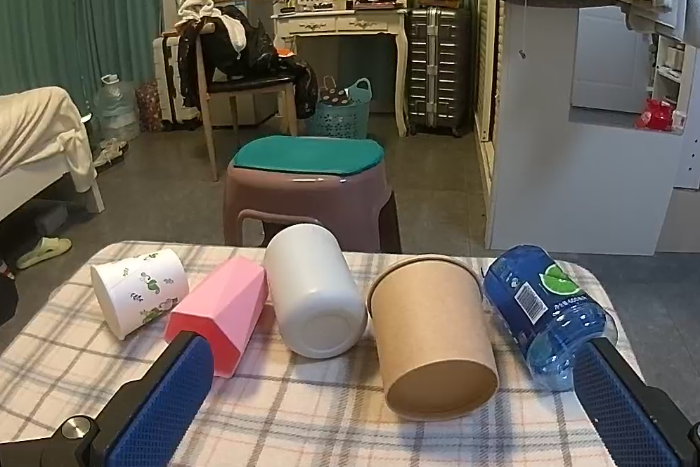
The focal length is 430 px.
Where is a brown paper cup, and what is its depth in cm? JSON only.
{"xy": [424, 302], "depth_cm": 27.1}
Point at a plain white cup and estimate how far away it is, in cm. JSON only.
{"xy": [315, 296], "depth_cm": 29.9}
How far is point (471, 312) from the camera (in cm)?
27.2
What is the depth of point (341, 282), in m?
0.32
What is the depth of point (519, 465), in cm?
23.4
